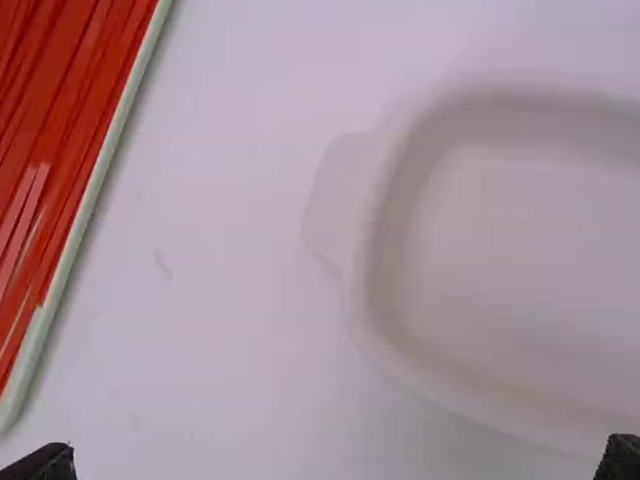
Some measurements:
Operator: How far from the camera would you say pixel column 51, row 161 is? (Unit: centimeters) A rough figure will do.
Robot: Close to 31 cm.
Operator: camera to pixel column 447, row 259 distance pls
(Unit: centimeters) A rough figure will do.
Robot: Its depth is about 25 cm.
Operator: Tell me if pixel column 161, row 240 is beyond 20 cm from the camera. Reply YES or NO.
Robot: YES
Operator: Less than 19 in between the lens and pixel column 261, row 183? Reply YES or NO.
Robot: YES
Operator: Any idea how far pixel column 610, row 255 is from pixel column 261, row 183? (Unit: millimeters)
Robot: They're about 171 mm apart.
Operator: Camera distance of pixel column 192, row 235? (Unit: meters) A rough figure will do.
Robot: Approximately 0.29 m.
